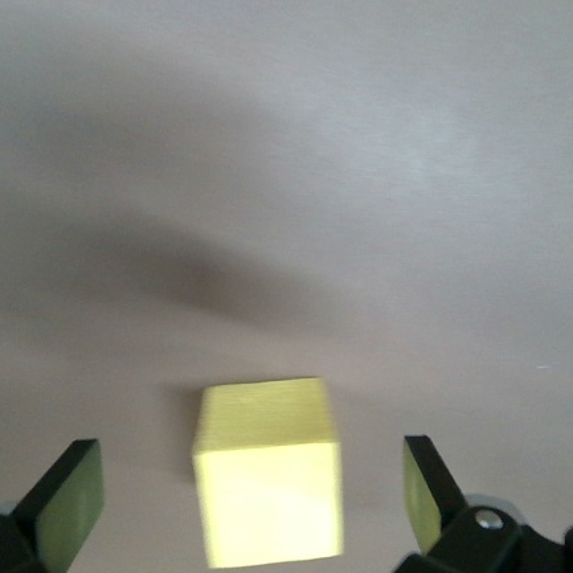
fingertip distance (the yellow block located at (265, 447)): 70 mm
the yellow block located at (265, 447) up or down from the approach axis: down
